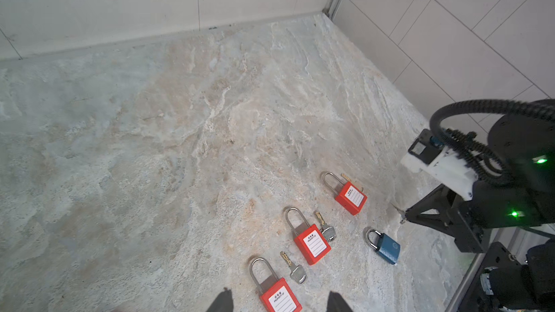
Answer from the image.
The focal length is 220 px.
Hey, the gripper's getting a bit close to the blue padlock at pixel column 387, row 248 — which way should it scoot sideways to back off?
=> left
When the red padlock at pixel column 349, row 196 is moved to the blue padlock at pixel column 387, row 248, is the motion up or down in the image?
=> down
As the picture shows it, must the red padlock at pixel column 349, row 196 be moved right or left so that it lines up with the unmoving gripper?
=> left
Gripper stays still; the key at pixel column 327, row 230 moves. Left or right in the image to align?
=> left
